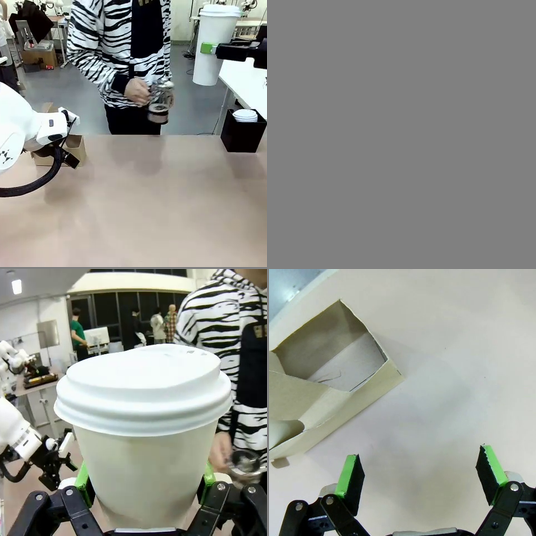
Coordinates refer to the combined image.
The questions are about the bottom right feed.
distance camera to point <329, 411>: 6.6 in
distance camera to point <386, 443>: 9.5 in
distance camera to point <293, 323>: 11.1 in
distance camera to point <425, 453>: 9.2 in
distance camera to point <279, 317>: 11.4 in
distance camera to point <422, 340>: 9.6 in
